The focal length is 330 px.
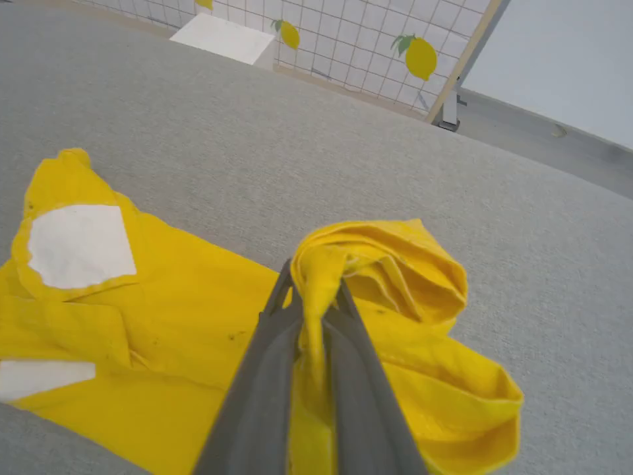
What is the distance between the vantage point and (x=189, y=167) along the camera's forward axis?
0.294 meters

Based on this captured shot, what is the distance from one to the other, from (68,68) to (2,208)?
194 mm

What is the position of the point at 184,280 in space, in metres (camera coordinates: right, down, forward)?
(-0.095, 0.031, 0.231)

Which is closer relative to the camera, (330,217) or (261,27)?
(330,217)

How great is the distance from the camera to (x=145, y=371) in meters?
0.203

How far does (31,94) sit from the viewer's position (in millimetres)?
312

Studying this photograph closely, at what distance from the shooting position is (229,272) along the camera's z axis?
0.790 feet

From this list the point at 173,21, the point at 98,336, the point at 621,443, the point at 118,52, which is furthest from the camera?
the point at 173,21

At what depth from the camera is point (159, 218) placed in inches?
10.33

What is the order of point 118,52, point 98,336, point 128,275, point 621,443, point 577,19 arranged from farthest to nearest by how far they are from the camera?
point 577,19
point 118,52
point 621,443
point 128,275
point 98,336

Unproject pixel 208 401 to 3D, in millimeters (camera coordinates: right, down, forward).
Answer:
(-70, 107, 207)

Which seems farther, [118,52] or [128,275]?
[118,52]

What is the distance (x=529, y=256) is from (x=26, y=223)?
421mm

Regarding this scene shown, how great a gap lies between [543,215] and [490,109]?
2.752 ft

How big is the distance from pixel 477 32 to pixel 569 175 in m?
0.483

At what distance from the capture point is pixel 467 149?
0.402m

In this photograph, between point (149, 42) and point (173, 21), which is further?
point (173, 21)

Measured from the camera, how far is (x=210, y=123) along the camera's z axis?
13.02 inches

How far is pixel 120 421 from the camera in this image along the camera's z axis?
0.194m

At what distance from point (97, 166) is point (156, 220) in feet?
0.302

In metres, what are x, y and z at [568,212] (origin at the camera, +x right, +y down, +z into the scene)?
(0.280, -0.028, 0.371)

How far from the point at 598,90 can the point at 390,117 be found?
2.905ft

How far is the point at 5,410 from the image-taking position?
7.40 inches
